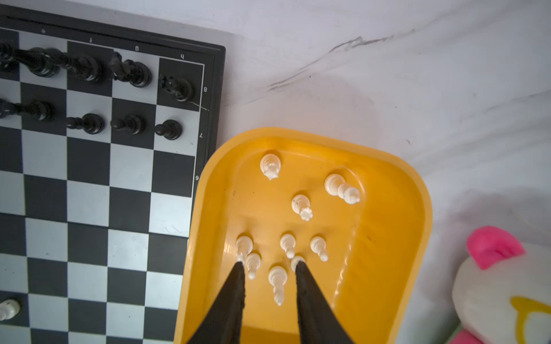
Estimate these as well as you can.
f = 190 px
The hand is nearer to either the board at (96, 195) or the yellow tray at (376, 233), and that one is the yellow tray.
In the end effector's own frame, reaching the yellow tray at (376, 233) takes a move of 4 inches right, 2 inches down and 3 inches forward.
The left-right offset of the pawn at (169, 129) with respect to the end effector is 3 inches left.
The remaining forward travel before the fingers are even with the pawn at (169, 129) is 3 inches.
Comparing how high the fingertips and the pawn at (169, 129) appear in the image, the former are lower.
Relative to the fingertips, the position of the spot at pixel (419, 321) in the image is lower.
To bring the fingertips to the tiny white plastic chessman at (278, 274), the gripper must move 0 inches right, 4 inches down and 3 inches forward.
